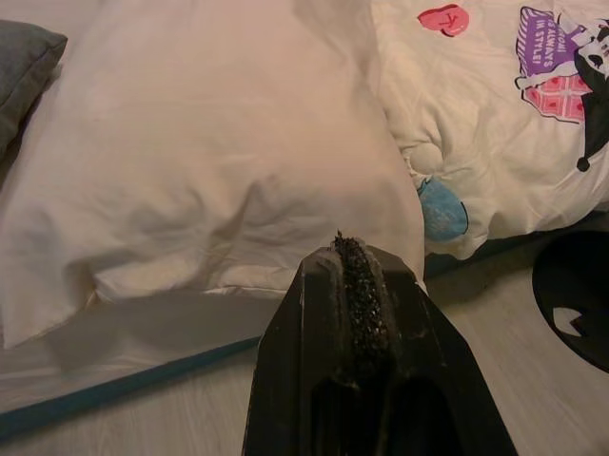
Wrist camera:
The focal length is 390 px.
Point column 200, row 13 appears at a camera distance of 39.3 centimeters.
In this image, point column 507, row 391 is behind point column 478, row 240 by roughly 28.1 centimeters.
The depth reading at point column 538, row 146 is 44.1 centimeters.
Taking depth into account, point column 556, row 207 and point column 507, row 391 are 43.6 centimeters apart.
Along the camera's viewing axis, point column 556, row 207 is 45.7 centimeters out.
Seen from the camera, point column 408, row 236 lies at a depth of 35.8 centimeters.
